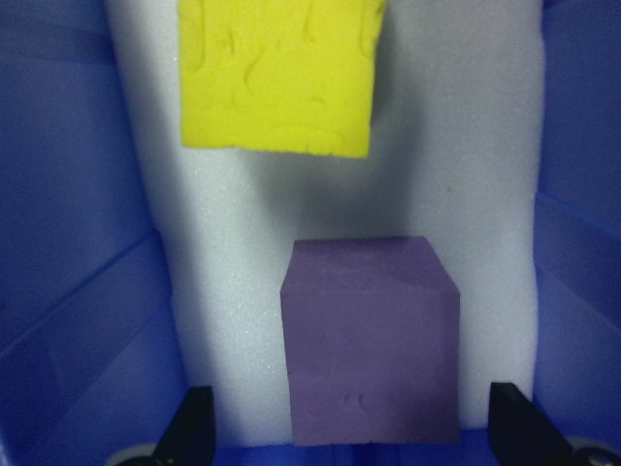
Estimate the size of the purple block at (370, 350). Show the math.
True size ≈ 8.0 cm
Opposite edges: (368, 240), (373, 441)
Apparent size = sqrt((373 - 368)^2 + (441 - 240)^2) = 201 px
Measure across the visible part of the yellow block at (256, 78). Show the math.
True size ≈ 5.7 cm
Opposite edges: (180, 78), (373, 78)
Apparent size = 373 - 180 = 193 px
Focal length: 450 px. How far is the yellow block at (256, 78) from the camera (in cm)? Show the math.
Distance = focal length * true size / apparent size = 450 * 5.7 / 193 = 13.3 cm
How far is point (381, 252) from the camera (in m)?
0.186
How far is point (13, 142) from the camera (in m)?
0.132
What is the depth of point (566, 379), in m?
0.188
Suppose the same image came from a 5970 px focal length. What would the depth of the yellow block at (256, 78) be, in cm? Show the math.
Distance = focal length * true size / apparent size = 5970 * 5.7 / 193 = 176.3 cm
